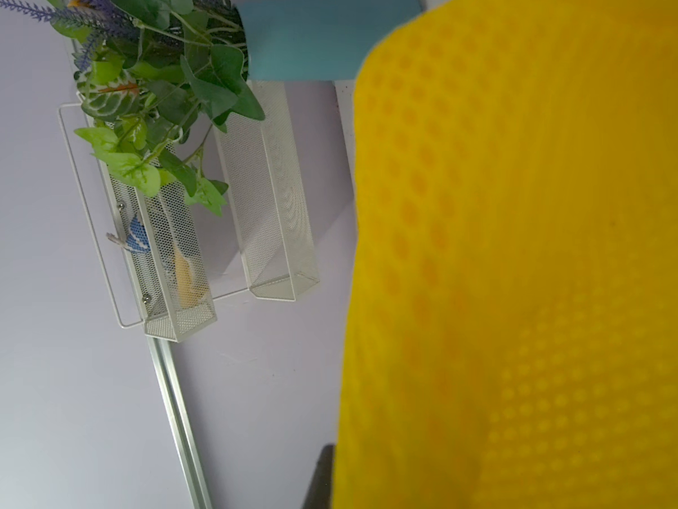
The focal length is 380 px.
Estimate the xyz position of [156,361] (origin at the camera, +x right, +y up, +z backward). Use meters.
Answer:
(-0.305, -0.166, -0.649)

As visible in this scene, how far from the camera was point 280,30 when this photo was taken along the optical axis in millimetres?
387

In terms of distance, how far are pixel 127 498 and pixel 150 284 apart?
1.167ft

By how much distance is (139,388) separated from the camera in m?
0.652

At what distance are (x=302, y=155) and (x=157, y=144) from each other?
37.5 cm

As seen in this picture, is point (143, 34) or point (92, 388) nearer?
point (143, 34)

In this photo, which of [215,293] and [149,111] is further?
[215,293]

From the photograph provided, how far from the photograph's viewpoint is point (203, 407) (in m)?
0.701

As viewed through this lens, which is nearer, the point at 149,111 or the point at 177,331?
the point at 149,111

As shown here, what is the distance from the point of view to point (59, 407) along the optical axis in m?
0.610

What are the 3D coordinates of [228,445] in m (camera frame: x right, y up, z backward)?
(-0.209, -0.335, -0.729)

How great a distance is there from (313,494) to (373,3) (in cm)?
46.4

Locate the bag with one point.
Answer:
[636,267]

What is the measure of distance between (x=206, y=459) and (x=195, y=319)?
1.053 ft

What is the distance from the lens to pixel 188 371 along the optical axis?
68.2cm

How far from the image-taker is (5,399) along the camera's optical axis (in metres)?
0.579

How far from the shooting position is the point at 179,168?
0.391 m

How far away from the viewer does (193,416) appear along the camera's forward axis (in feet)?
2.281
